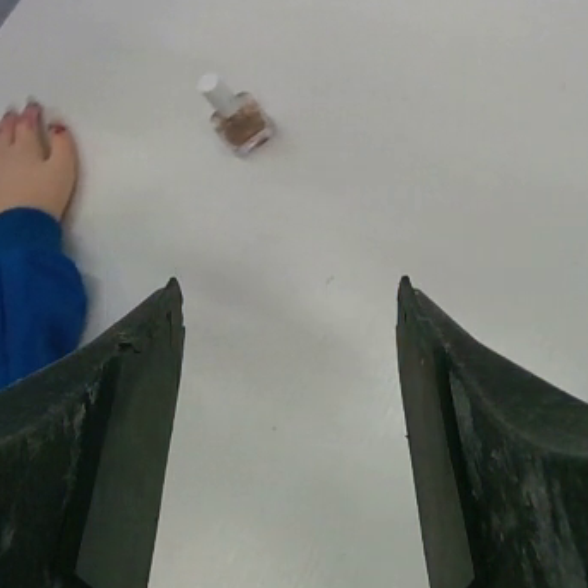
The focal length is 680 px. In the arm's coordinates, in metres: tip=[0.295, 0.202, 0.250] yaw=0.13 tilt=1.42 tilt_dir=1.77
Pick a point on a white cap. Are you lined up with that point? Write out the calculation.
White cap: at (215, 91)
Spot straight below the gripper: (484, 474)
Error right in the picture ≈ -0.135 m
Error up in the picture ≈ 0.241 m
Picture right, in the arm's axes = (cos(yaw), sin(yaw)) = (cos(0.13), sin(0.13)) = (0.992, 0.130)
Picture up, in the arm's axes = (-sin(yaw), cos(yaw)) = (-0.130, 0.992)
Move = error right × picture right + error up × picture up = -0.135 × (0.992, 0.130) + 0.241 × (-0.130, 0.992) = (-0.165, 0.222) m
Goal = tip + move = (0.295, 0.202) + (-0.165, 0.222) = (0.130, 0.424) m
Distance to move = √((-0.165)² + 0.222²) = 0.277 m
Lined up (within 0.02 m)? 0.277 ≥ 0.02, so no
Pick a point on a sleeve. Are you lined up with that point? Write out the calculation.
Sleeve: at (21, 299)
Spot straight below the gripper: (484, 474)
Error right in the picture ≈ -0.270 m
Error up in the picture ≈ 0.115 m
Picture right, in the arm's axes = (cos(yaw), sin(yaw)) = (cos(0.13), sin(0.13)) = (0.992, 0.130)
Picture up, in the arm's axes = (-sin(yaw), cos(yaw)) = (-0.130, 0.992)
Move = error right × picture right + error up × picture up = -0.270 × (0.992, 0.130) + 0.115 × (-0.130, 0.992) = (-0.283, 0.079) m
Goal = tip + move = (0.295, 0.202) + (-0.283, 0.079) = (0.012, 0.281) m
Distance to move = √((-0.283)² + 0.079²) = 0.294 m
Lined up (within 0.02 m)? 0.294 ≥ 0.02, so no
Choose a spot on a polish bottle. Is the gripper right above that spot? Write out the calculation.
Polish bottle: at (246, 127)
Spot straight below the gripper: (484, 474)
Error right in the picture ≈ -0.130 m
Error up in the picture ≈ 0.234 m
Picture right, in the arm's axes = (cos(yaw), sin(yaw)) = (cos(0.13), sin(0.13)) = (0.992, 0.130)
Picture up, in the arm's axes = (-sin(yaw), cos(yaw)) = (-0.130, 0.992)
Move = error right × picture right + error up × picture up = -0.130 × (0.992, 0.130) + 0.234 × (-0.130, 0.992) = (-0.159, 0.215) m
Goal = tip + move = (0.295, 0.202) + (-0.159, 0.215) = (0.136, 0.417) m
Distance to move = √((-0.159)² + 0.215²) = 0.267 m
Lined up (within 0.02 m)? 0.267 ≥ 0.02, so no
